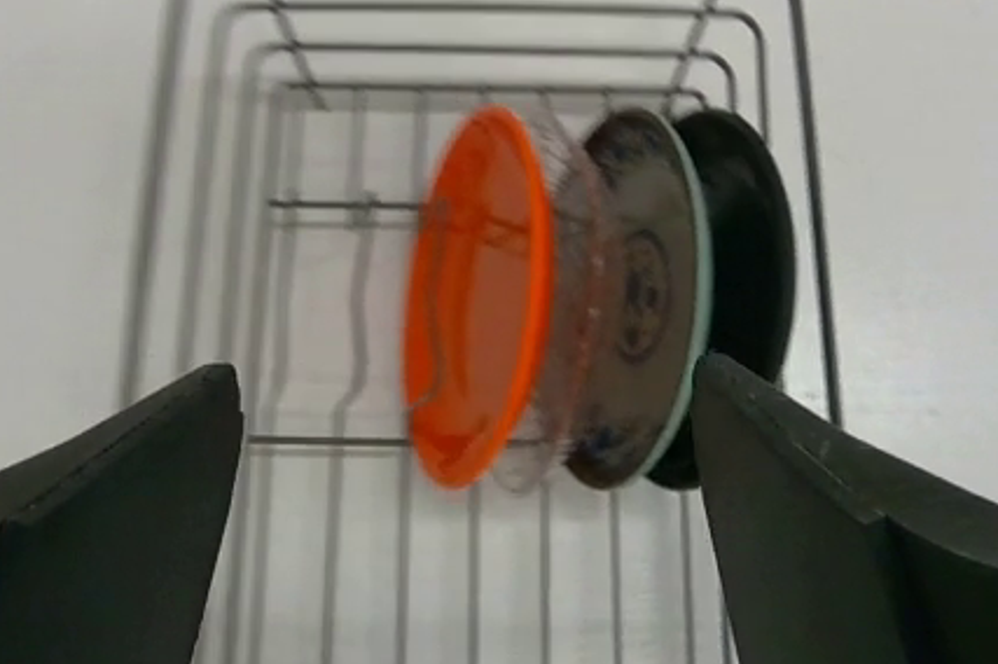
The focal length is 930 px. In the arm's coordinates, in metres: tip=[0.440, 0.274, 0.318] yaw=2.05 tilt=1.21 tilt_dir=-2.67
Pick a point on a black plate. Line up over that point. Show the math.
Black plate: pixel (751, 223)
Spot straight below the gripper: (489, 511)
Gap right in the image ≈ 0.092 m
Gap up in the image ≈ 0.083 m
Image right, in the arm's axes = (cos(yaw), sin(yaw)) = (cos(2.05), sin(2.05)) = (-0.461, 0.887)
Image up, in the arm's axes = (-sin(yaw), cos(yaw)) = (-0.887, -0.461)
Move = gap right · image right + gap up · image up = 0.092 · (-0.461, 0.887) + 0.083 · (-0.887, -0.461) = (-0.116, 0.043) m
Target = tip + move = (0.440, 0.274) + (-0.116, 0.043) = (0.324, 0.317) m
Distance to move = √((-0.116)² + 0.043²) = 0.124 m
Lined up before moving (within 0.02 m)? 0.124 ≥ 0.02, so no
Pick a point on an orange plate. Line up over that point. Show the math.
Orange plate: pixel (484, 246)
Spot straight below the gripper: (489, 511)
Gap right in the image ≈ 0.000 m
Gap up in the image ≈ 0.098 m
Image right, in the arm's axes = (cos(yaw), sin(yaw)) = (cos(2.05), sin(2.05)) = (-0.461, 0.887)
Image up, in the arm's axes = (-sin(yaw), cos(yaw)) = (-0.887, -0.461)
Move = gap right · image right + gap up · image up = 0.000 · (-0.461, 0.887) + 0.098 · (-0.887, -0.461) = (-0.087, -0.045) m
Target = tip + move = (0.440, 0.274) + (-0.087, -0.045) = (0.353, 0.229) m
Distance to move = √((-0.087)² + (-0.045)²) = 0.098 m
Lined up before moving (within 0.02 m)? 0.098 ≥ 0.02, so no
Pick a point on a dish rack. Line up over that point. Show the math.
Dish rack: pixel (417, 648)
Spot straight below the gripper: (489, 511)
Gap right in the image ≈ -0.032 m
Gap up in the image ≈ -0.058 m
Image right, in the arm's axes = (cos(yaw), sin(yaw)) = (cos(2.05), sin(2.05)) = (-0.461, 0.887)
Image up, in the arm's axes = (-sin(yaw), cos(yaw)) = (-0.887, -0.461)
Move = gap right · image right + gap up · image up = -0.032 · (-0.461, 0.887) + (-0.058) · (-0.887, -0.461) = (0.066, -0.002) m
Target = tip + move = (0.440, 0.274) + (0.066, -0.002) = (0.506, 0.272) m
Distance to move = √(0.066² + (-0.002)²) = 0.066 m
Lined up before moving (within 0.02 m)? 0.066 ≥ 0.02, so no
